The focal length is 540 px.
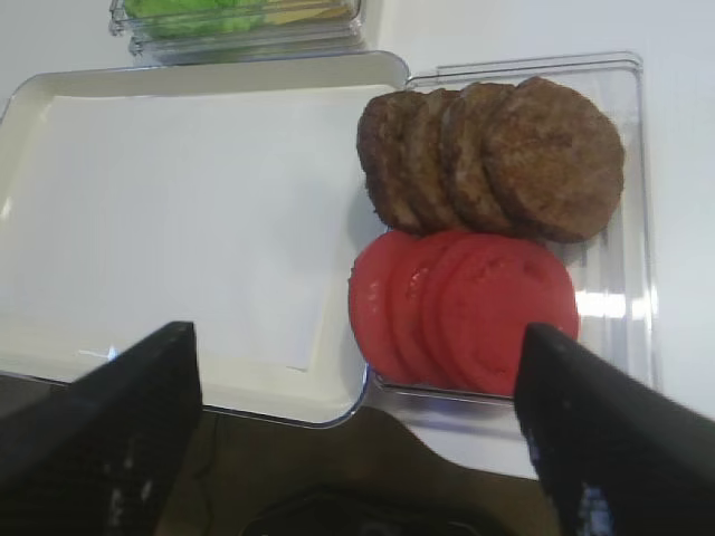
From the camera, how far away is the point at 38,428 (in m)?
0.074

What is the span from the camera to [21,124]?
0.481 m

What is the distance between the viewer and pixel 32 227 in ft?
1.455

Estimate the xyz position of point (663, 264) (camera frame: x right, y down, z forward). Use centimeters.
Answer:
(16.9, 0.7, 30.7)

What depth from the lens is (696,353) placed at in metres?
0.287

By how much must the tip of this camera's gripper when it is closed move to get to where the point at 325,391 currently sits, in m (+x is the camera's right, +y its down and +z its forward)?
(-0.021, 0.060, 0.209)

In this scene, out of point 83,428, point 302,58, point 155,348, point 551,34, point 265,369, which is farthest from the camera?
point 302,58

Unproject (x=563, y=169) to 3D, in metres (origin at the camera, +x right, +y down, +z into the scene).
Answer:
(0.111, -0.045, 0.299)

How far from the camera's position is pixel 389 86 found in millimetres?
398

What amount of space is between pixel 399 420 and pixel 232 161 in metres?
0.226

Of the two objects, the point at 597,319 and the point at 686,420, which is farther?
the point at 597,319

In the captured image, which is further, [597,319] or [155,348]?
[597,319]

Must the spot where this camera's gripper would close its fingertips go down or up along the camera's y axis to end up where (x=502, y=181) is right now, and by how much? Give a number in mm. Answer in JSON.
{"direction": "up", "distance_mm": 62}

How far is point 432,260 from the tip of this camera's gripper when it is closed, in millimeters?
165

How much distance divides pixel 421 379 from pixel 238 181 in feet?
0.689

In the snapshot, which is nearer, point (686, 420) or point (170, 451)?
point (686, 420)

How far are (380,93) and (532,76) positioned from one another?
0.117m

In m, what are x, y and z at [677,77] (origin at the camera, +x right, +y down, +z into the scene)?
(0.198, -0.109, 0.343)

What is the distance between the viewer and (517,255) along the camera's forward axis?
288 millimetres

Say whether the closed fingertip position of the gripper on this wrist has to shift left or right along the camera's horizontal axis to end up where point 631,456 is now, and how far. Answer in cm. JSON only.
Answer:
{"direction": "right", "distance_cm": 3.8}

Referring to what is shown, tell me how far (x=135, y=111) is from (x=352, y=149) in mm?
203

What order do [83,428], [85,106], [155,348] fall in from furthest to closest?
[85,106] > [155,348] > [83,428]

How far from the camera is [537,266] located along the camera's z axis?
292 millimetres

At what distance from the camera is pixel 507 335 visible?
0.282 metres

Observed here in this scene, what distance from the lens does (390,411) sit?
0.316 m

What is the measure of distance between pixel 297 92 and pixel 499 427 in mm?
279

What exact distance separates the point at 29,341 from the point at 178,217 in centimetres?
14.1
